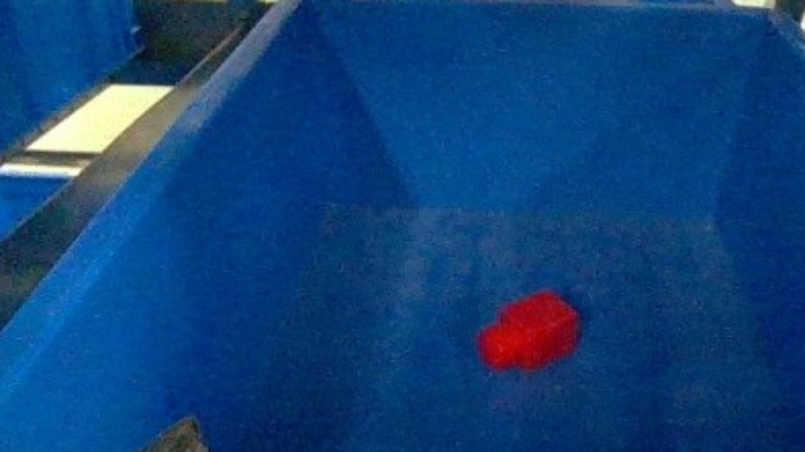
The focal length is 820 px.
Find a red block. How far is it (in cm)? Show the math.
Pixel: (530, 330)
Edge pixels: (481, 353), (579, 313)
Span in pixels = √((579 − 481)² + (353 − 313)²) = 106 px
Actual span ≈ 6.7 cm
Depth = focal length × actual span / span in pixels = 820 × 6.7 / 106 = 51.8 cm
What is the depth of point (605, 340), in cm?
53.8
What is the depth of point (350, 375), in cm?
50.2
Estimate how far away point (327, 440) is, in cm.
45.8
